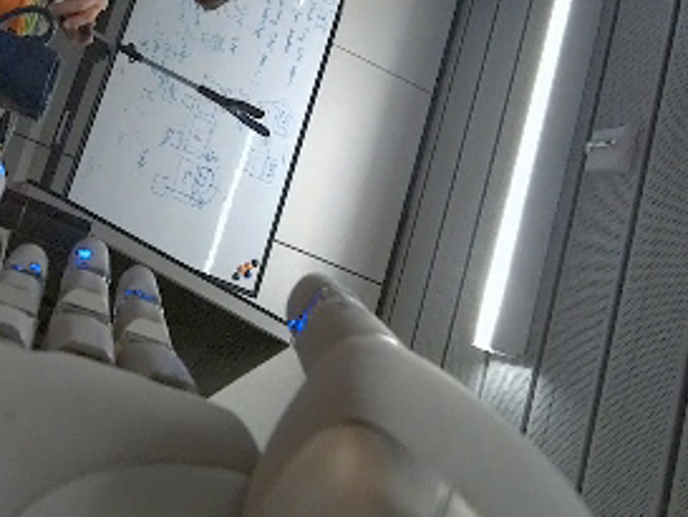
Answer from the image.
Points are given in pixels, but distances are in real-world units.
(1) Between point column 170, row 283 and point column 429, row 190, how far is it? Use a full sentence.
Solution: The actual distance between point column 429, row 190 and point column 170, row 283 is close to 7 feet.
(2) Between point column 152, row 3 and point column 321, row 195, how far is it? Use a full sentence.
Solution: The actual distance between point column 321, row 195 and point column 152, row 3 is close to 3 feet.
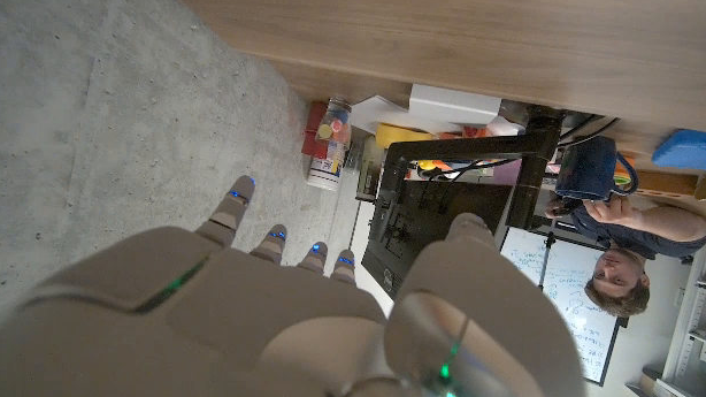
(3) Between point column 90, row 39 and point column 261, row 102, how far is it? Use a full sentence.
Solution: The actual distance between point column 261, row 102 and point column 90, row 39 is close to 1 foot.
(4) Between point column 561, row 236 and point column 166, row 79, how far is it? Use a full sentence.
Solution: The actual distance between point column 166, row 79 and point column 561, row 236 is close to 7 feet.
